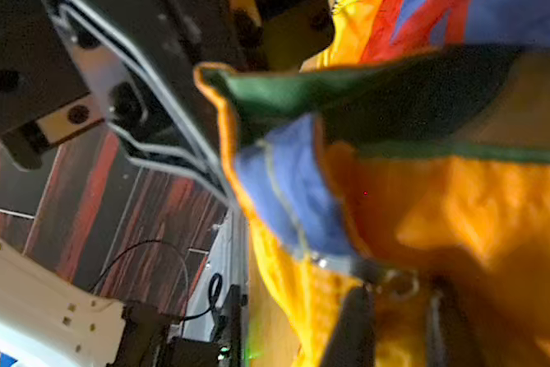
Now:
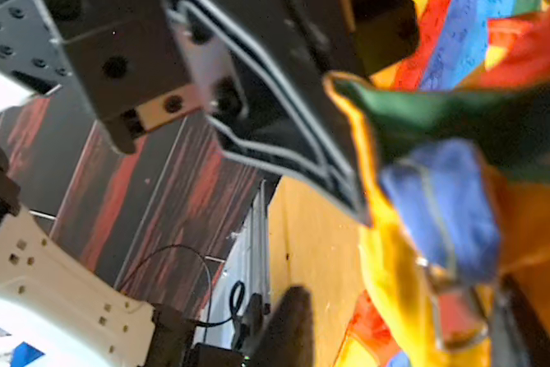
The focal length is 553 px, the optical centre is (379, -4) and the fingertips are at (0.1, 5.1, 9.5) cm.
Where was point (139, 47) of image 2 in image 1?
[28, 57]
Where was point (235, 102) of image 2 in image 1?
[134, 106]
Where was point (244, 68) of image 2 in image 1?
[130, 70]
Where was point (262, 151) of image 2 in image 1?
[162, 153]
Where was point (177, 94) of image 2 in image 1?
[81, 103]
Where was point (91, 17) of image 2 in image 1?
out of view
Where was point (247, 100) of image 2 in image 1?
[145, 103]
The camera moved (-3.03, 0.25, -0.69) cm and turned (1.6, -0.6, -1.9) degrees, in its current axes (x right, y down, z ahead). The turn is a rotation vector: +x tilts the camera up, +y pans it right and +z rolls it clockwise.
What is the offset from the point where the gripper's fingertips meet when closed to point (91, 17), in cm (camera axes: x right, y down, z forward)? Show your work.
Match in image 1: out of view, so can't triangulate
Depth by eye ~ 13.8 cm
Right of the camera = (x - centre x) * depth / focal length = (91 - 379) * 13.8 / 553 = -7.2 cm
Down from the camera = (y - centre y) * depth / focal length = (17 - (-4)) * 13.8 / 553 = 0.5 cm
From the fingertips = (right, down, depth) - fingertips = (-7.2, 0.5, 13.8) - (0.1, 5.1, 9.5) = (-7.3, -4.6, 4.3) cm
Would the fingertips close on that exact spot? no
